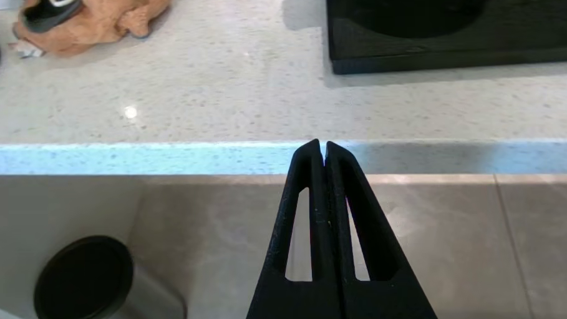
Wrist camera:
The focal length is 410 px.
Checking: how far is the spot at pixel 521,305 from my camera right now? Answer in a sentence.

The camera is separated from the spot at pixel 521,305 by 0.963 meters.

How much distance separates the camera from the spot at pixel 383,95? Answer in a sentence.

From the lens, the spot at pixel 383,95 is about 0.311 meters away.

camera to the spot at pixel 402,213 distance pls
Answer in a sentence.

The range from the camera to the spot at pixel 402,213 is 1.122 meters.

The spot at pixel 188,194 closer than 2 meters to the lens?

Yes.

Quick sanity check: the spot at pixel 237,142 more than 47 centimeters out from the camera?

No.

